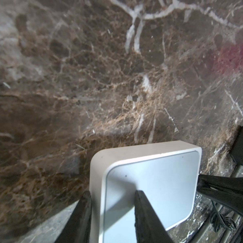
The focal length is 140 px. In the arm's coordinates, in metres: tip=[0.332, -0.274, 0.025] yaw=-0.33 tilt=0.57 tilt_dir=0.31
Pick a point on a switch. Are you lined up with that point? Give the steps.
Switch: pixel (149, 189)
Spot straight below the gripper: (111, 200)
Error right in the picture ≈ 0.028 m
Error up in the picture ≈ 0.003 m
Picture right, in the arm's axes = (cos(yaw), sin(yaw)) = (cos(-0.33), sin(-0.33)) = (0.946, -0.324)
Picture up, in the arm's axes = (-sin(yaw), cos(yaw)) = (0.324, 0.946)
Move = error right × picture right + error up × picture up = 0.028 × (0.946, -0.324) + 0.003 × (0.324, 0.946) = (0.027, -0.006) m
Goal = tip + move = (0.332, -0.274) + (0.027, -0.006) = (0.359, -0.280) m
Length of the move = √(0.027² + (-0.006)²) = 0.028 m
Lined up (within 0.02 m)? 0.028 ≥ 0.02, so no
